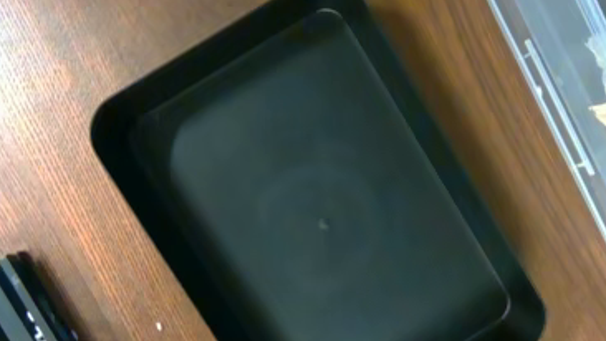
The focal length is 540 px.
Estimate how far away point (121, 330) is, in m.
0.37
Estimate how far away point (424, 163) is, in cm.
37.1
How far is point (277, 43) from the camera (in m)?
0.36
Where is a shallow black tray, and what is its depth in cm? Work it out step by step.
Pixel: (287, 174)
Edges: (194, 300), (446, 147)
Size in the image = √((446 − 194)² + (300 − 147)²) = 295 px
Real size ≈ 19.6 cm
Depth = focal length × real size / size in the image = 540 × 19.6 / 295 = 35.9 cm
